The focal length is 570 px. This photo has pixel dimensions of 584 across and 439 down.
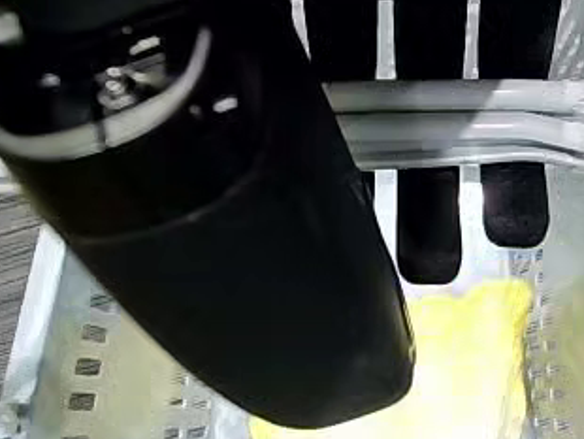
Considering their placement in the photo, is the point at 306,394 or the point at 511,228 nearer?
the point at 306,394

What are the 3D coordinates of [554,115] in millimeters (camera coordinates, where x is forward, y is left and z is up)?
(89, -44, 17)

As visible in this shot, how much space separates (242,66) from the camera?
0.058m

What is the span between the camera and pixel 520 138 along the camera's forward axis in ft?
0.296

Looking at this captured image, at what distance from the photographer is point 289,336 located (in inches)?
3.08

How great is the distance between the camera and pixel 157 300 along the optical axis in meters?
0.071

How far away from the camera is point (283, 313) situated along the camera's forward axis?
2.96 inches

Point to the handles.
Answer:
(581, 127)

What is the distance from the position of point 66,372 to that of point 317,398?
0.624ft

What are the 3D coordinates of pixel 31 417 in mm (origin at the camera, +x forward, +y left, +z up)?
(237, 94, -72)

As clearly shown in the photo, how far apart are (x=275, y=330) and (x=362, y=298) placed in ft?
0.042

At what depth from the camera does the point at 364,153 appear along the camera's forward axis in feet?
0.325

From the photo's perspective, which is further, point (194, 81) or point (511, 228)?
point (511, 228)

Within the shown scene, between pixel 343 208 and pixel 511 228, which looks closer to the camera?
pixel 343 208

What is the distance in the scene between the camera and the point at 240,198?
0.062 meters

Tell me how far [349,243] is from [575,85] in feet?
0.163

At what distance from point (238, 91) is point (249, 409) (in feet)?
0.175

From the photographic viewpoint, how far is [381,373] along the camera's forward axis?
0.093 m
